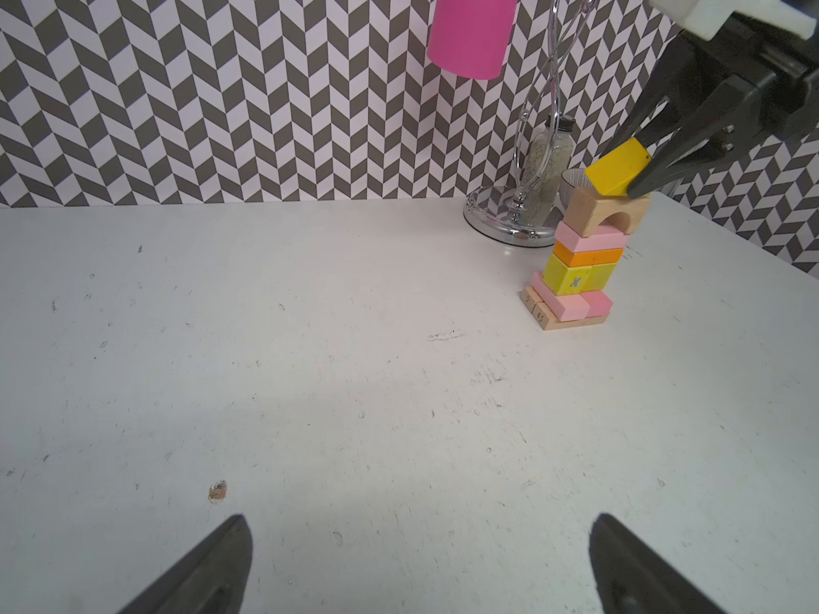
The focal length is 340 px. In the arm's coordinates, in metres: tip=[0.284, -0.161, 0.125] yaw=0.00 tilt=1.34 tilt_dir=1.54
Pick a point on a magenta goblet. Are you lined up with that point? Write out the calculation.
Magenta goblet: at (467, 37)
Spot straight below the gripper: below the image
Offset right in the image ≈ 0.045 m
Offset up in the image ≈ 0.397 m
Image right, in the arm's axes = (cos(yaw), sin(yaw)) = (cos(0.00), sin(0.00)) = (1.000, 0.000)
Image up, in the arm's axes = (-sin(yaw), cos(yaw)) = (0.000, 1.000)
Move = offset right * image right + offset up * image up = 0.045 * (1.000, 0.000) + 0.397 * (0.000, 1.000) = (0.045, 0.397) m
Goal = tip + move = (0.284, -0.161) + (0.045, 0.397) = (0.329, 0.236) m
Distance to move = sqrt(0.045^2 + 0.397^2) = 0.400 m
Lined up (within 0.02 m)? 0.400 >= 0.02, so no
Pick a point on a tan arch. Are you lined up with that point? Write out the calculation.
Tan arch: at (585, 213)
Spot straight below the gripper: below the image
Offset right in the image ≈ 0.150 m
Offset up in the image ≈ 0.250 m
Image right, in the arm's axes = (cos(yaw), sin(yaw)) = (cos(0.00), sin(0.00)) = (1.000, 0.000)
Image up, in the arm's axes = (-sin(yaw), cos(yaw)) = (0.000, 1.000)
Move = offset right * image right + offset up * image up = 0.150 * (1.000, 0.000) + 0.250 * (0.000, 1.000) = (0.150, 0.250) m
Goal = tip + move = (0.284, -0.161) + (0.150, 0.250) = (0.434, 0.089) m
Distance to move = sqrt(0.150^2 + 0.250^2) = 0.292 m
Lined up (within 0.02 m)? 0.292 >= 0.02, so no
